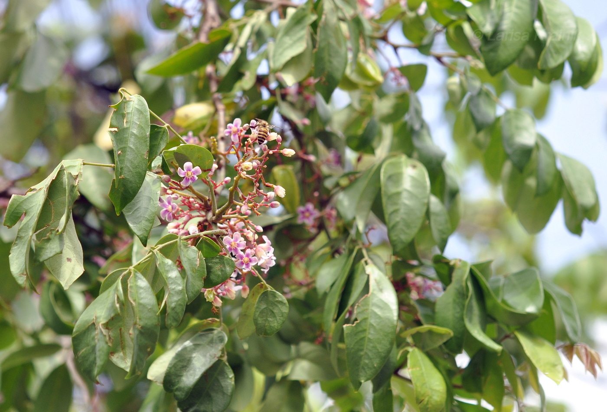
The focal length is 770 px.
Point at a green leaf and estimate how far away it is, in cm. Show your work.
Pixel: (371, 328)
Endpoints: (357, 389), (383, 274)
Size in the image = √((383 − 357)² + (389 − 274)²) = 118 px
Real size ≈ 5.8 cm
Depth = focal length × real size ÷ size in the image = 770 × 5.8 ÷ 118 = 37.8 cm
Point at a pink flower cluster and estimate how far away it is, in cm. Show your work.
Pixel: (423, 287)
Endpoints: (406, 281), (442, 293)
Size in the image = √((442 − 406)² + (293 − 281)²) = 38 px
Real size ≈ 2.3 cm
Depth = focal length × real size ÷ size in the image = 770 × 2.3 ÷ 38 = 46.6 cm
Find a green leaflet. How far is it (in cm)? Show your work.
Pixel: (46, 224)
Endpoints: (24, 285), (60, 163)
Size in the image = √((60 − 24)² + (285 − 163)²) = 127 px
Real size ≈ 5.6 cm
Depth = focal length × real size ÷ size in the image = 770 × 5.6 ÷ 127 = 34.0 cm
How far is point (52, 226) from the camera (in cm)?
33.5
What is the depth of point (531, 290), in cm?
42.8
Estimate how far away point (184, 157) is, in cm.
34.7
